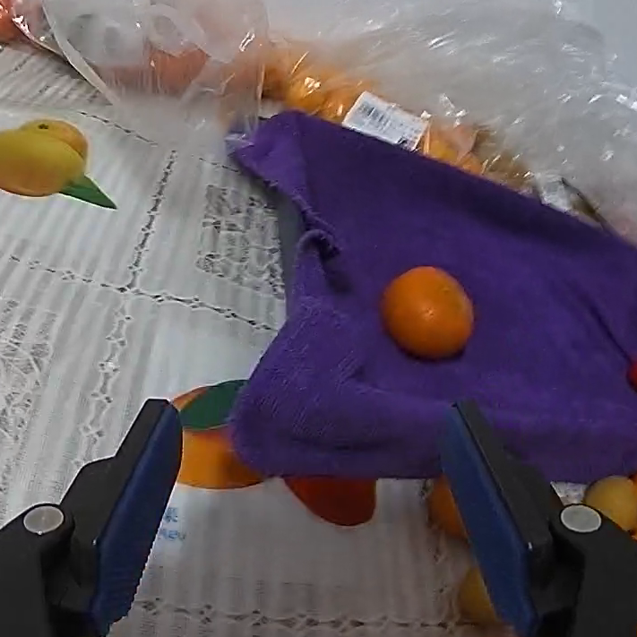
### Would you say the orange @ (427, 314) is farther from the viewer than the purple towel @ (567, 301), or closer to the viewer?
closer

### Does the orange @ (427, 314) measure narrower than 100mm? Yes or no?
yes

### To place the purple towel @ (567, 301) at the horizontal centre of the image, should we move it left or right?
left

### Going by the image alone, is the purple towel @ (567, 301) on the right or the left of the orange @ (427, 314)?
right

